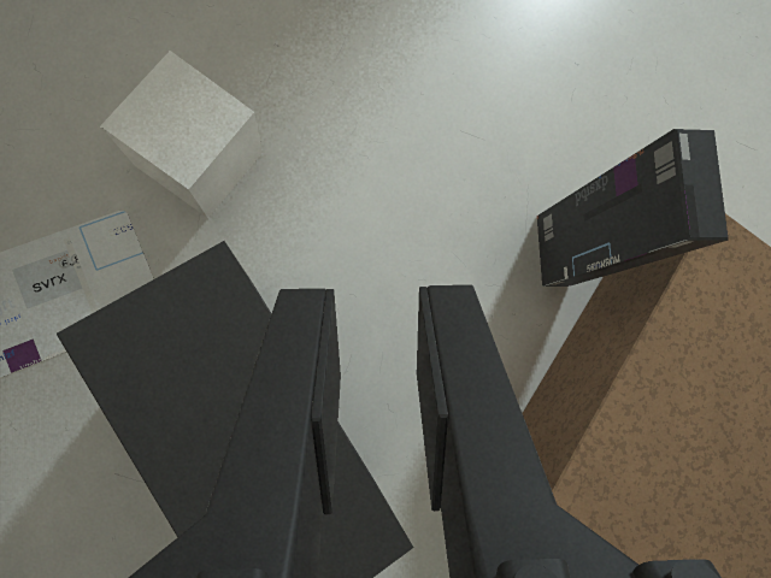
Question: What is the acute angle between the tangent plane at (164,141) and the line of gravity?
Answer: About 90°

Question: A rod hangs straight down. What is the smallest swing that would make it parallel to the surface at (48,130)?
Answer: About 90°

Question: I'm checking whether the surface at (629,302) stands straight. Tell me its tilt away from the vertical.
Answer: About 0°

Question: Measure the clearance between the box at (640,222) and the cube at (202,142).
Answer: About 148 mm

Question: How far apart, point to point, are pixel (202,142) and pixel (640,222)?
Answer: About 177 mm

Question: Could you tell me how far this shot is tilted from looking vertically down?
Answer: About 12°

